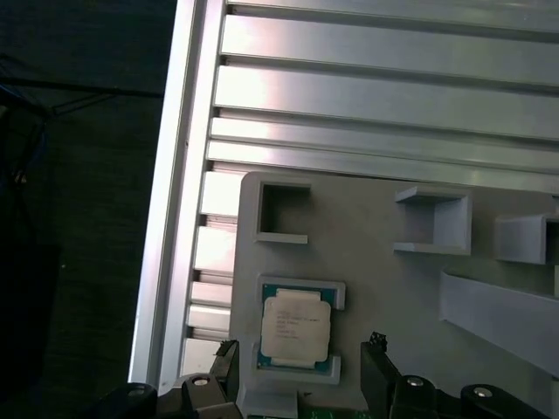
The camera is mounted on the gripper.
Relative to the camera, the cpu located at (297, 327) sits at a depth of 22 centimeters.
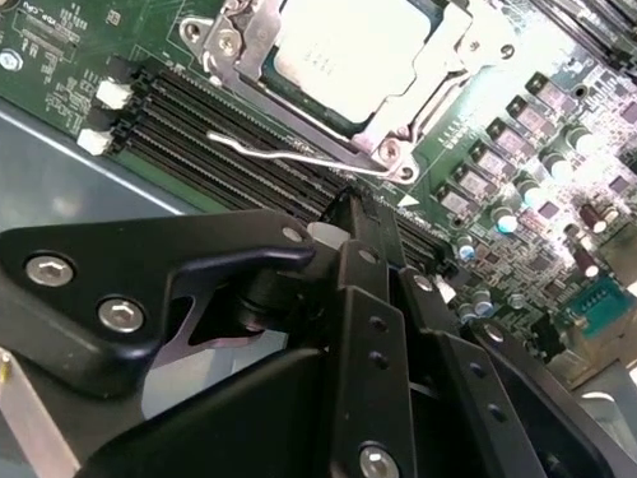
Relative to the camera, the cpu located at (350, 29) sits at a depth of 17 centimeters.
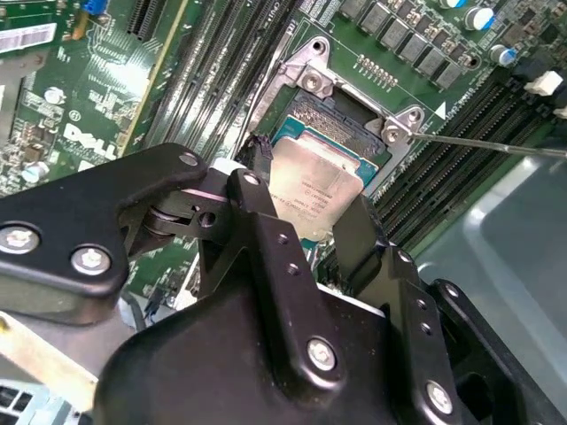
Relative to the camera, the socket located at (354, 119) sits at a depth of 17 centimeters.
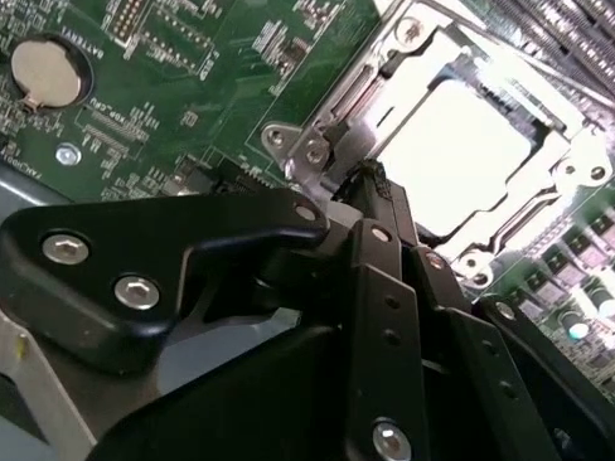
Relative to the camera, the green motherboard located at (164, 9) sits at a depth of 15 centimeters.
